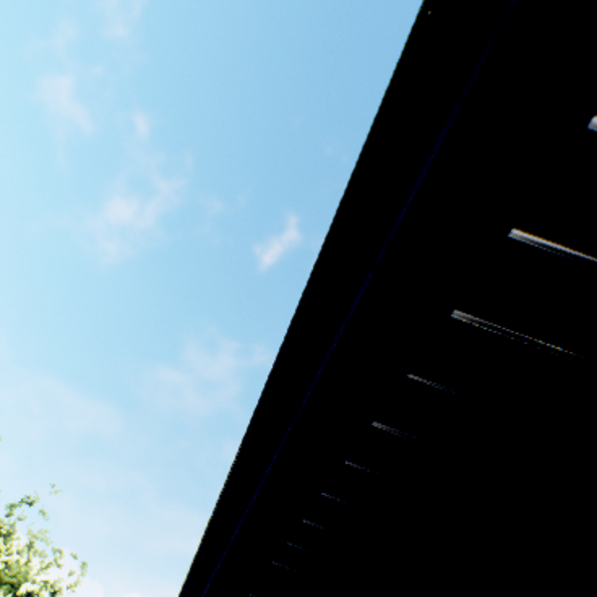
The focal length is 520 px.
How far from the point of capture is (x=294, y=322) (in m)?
1.39

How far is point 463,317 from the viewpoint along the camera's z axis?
131cm

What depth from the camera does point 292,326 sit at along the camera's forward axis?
1.40m

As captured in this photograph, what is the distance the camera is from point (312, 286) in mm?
1309
